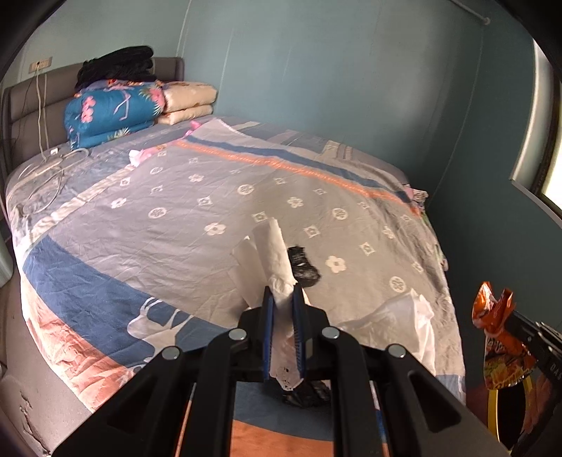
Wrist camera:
Operator: Ranking the point at <196, 77> and the point at <114, 296> by distance from the camera, which comes out farther?
Robot: point at <196, 77>
Operator: what is distance of the point at <416, 83> to the camera
(Unit: millimeters) Digits only.
Robot: 1039
Operator: Which is the more faraway one, the point at <277, 117> or the point at <183, 109>?
Robot: point at <277, 117>
Operator: Can you tell how far the point at <423, 193> is from the camera in millimeters? Digits only.
Robot: 872
Operator: Estimate depth: the point at <335, 317>. (Unit: millimeters) Digits only.
Robot: 355
Operator: distance the point at <183, 109> and the point at <423, 193>
(Unit: millimeters) Digits only.
Robot: 1693
